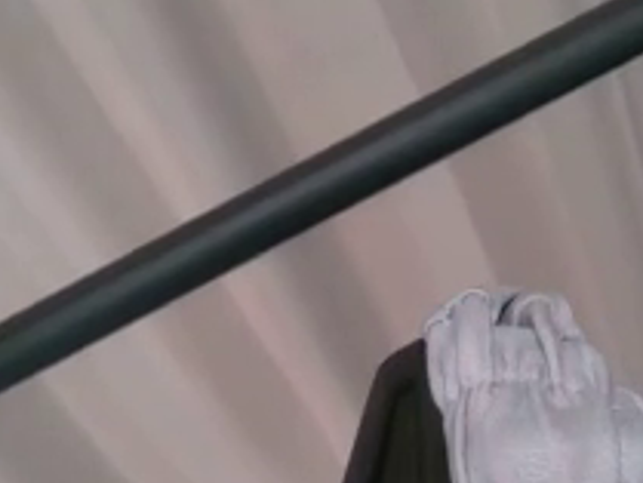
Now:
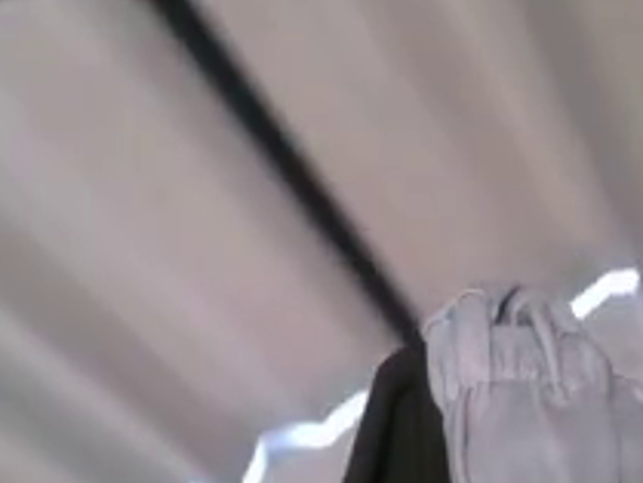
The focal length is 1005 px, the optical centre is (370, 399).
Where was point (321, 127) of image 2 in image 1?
[141, 471]
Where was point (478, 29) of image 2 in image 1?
[300, 380]
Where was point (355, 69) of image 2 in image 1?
[175, 417]
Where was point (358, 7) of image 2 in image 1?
[178, 362]
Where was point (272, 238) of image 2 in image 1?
out of view
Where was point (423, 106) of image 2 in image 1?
[246, 450]
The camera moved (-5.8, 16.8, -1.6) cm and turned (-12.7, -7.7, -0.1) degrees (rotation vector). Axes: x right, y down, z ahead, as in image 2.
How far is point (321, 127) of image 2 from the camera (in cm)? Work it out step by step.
In image 1: (141, 471)
Lens distortion: small
With the camera's turn undone = (141, 471) rotated by (12.7, 7.7, 0.1) degrees = (279, 247)
Shift in y = 247 - 127 = 120 px
Pixels from centre = 247 - 399 = -152 px
Depth = (focal length × move down - pixels from centre × move ahead) / shift = (1005 × 16.8 - (-152) × (-1.6)) / 120 = (16884 - 243.2) / 120 = 16640.8 / 120 = 138.7 cm
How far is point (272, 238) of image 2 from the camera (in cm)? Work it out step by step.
In image 1: out of view, so can't triangulate
Depth by eye ≈ 146.2 cm
